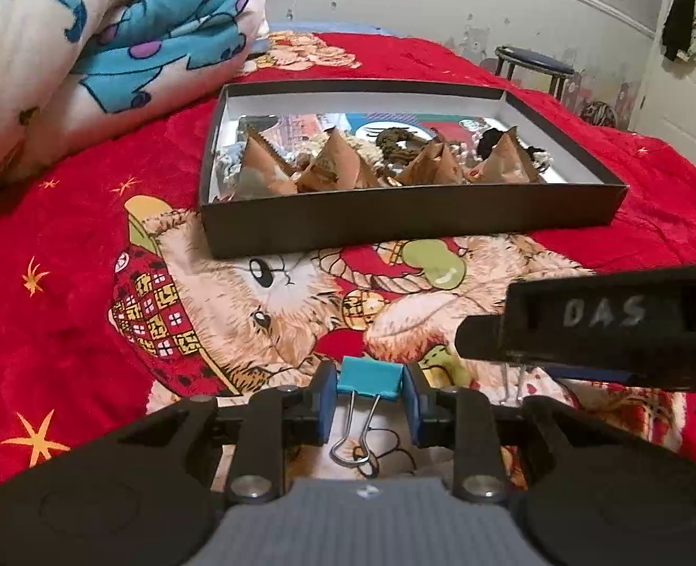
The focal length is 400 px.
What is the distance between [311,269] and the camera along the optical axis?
0.759 ft

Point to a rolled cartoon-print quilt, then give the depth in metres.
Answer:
[80,32], 0.230 metres

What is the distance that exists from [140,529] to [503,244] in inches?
9.99

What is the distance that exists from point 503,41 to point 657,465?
184.1 cm

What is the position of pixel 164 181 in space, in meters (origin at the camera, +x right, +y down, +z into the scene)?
(-0.145, -0.078, 0.282)

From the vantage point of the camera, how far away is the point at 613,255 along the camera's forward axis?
253 millimetres

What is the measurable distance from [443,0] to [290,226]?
4.783 ft

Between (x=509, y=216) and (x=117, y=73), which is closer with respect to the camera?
(x=509, y=216)

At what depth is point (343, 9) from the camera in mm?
1088

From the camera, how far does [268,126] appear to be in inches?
13.57

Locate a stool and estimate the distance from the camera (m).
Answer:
(531, 64), 1.075 m

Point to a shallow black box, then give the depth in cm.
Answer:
(406, 216), 23.5 cm

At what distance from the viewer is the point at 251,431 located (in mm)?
80

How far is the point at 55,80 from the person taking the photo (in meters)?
0.227

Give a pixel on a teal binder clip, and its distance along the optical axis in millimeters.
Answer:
(370, 378), 147 millimeters

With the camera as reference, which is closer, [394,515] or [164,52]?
[394,515]

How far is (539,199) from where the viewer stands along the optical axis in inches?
9.70

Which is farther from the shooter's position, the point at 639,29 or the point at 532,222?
the point at 639,29

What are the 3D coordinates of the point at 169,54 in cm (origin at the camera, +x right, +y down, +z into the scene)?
(-19.2, -23.8, 33.8)

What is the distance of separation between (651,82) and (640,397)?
3.056m

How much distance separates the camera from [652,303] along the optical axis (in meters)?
0.069
